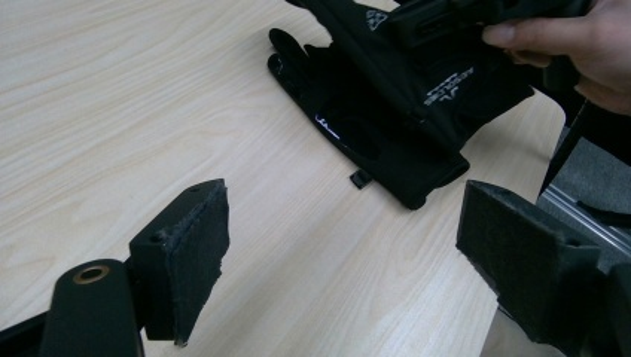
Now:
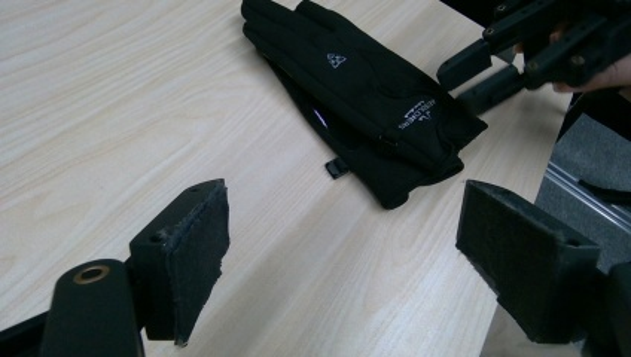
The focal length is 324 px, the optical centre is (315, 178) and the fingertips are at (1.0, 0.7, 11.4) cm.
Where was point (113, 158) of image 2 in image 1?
[142, 170]
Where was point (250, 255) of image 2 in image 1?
[266, 262]
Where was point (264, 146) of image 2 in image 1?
[280, 161]
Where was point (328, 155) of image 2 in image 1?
[350, 168]
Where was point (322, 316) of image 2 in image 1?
[331, 320]
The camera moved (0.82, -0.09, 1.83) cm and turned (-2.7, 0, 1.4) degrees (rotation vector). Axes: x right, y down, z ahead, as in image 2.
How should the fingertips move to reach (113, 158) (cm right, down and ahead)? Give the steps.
In image 1: (142, 170)
Lens distortion: small
With the camera's turn undone = (142, 170) rotated by (2.7, 0, -1.4) degrees = (141, 159)
Parallax in x = 141 - 113 = 28 px
Pixels from centre = 141 - 315 = -174 px
Depth = (focal length × move right - pixels from centre × move ahead) / parallax = (324 × 0.82 - (-174) × 1.83) / 28 = (265.68 - (-318.42)) / 28 = 584.1 / 28 = 20.9 cm
Right of the camera = (x - centre x) × depth / focal length = (113 - 315) × 20.9 / 324 = -13.0 cm
Down from the camera = (y - centre y) × depth / focal length = (158 - 178) × 20.9 / 324 = -1.3 cm
Offset = (right, down, depth) - fingertips = (-13.0, -1.3, 20.9) - (1.0, 0.7, 11.4) = (-14.0, -2.0, 9.5) cm
Between the fingers? no
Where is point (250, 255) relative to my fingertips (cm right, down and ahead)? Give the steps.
In image 1: (266, 262)
Lens distortion: small
With the camera's turn undone = (266, 262) rotated by (2.7, 0, -1.4) degrees = (268, 247)
Parallax in x = 268 - 250 = 18 px
Pixels from centre = 268 - 315 = -47 px
Depth = (focal length × move right - pixels from centre × move ahead) / parallax = (324 × 0.82 - (-47) × 1.83) / 18 = (265.68 - (-86.01)) / 18 = 351.69 / 18 = 19.5 cm
Right of the camera = (x - centre x) × depth / focal length = (250 - 315) × 19.5 / 324 = -3.9 cm
Down from the camera = (y - centre y) × depth / focal length = (255 - 178) × 19.5 / 324 = 4.6 cm
Offset = (right, down, depth) - fingertips = (-3.9, 4.6, 19.5) - (1.0, 0.7, 11.4) = (-4.9, 3.9, 8.1) cm
Between the fingers? no
